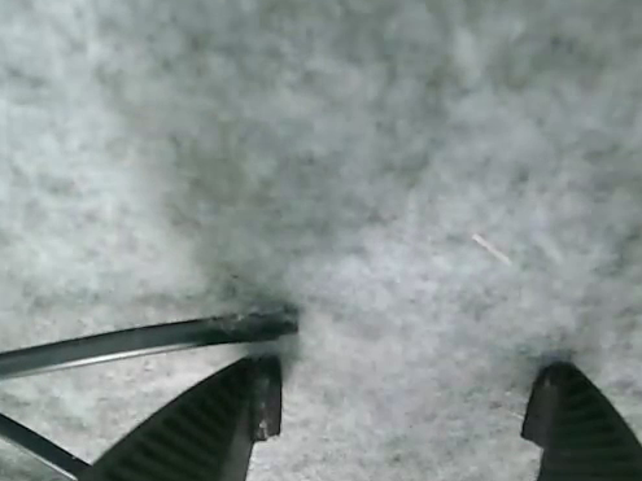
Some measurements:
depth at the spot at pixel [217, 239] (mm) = 103
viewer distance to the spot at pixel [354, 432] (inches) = 6
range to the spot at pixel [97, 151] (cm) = 9
